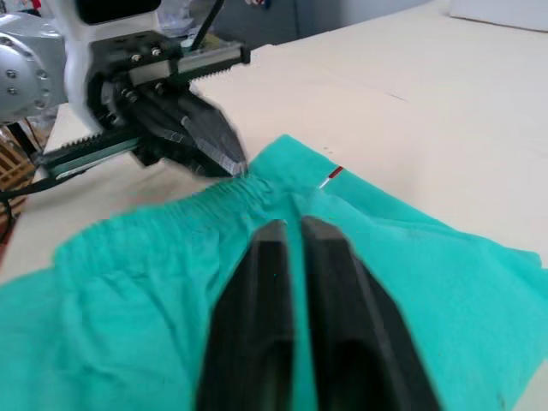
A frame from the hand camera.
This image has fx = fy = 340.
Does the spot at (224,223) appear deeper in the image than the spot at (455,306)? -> yes
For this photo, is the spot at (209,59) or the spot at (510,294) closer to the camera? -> The spot at (510,294) is closest.
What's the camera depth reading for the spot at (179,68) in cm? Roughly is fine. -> I'd estimate 17 cm.
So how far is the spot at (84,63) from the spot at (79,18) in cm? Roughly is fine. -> I get 2 cm.
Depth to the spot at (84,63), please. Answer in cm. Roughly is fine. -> Around 17 cm.
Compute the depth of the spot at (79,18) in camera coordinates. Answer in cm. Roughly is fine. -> Roughly 16 cm from the viewpoint.
